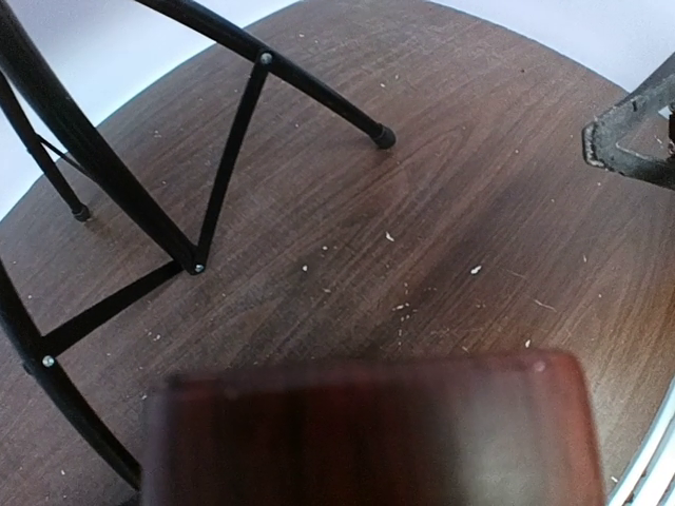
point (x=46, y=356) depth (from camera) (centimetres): 10
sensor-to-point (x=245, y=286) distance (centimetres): 26
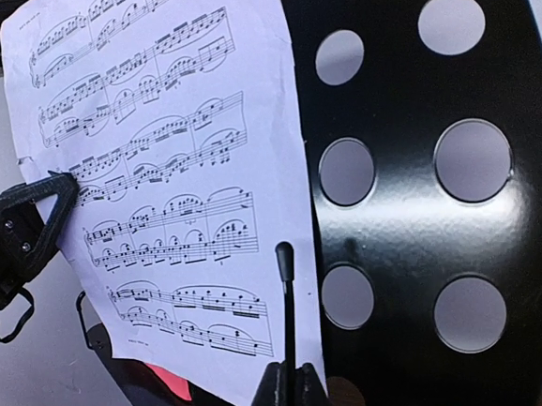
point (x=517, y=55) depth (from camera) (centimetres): 7
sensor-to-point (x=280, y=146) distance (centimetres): 13
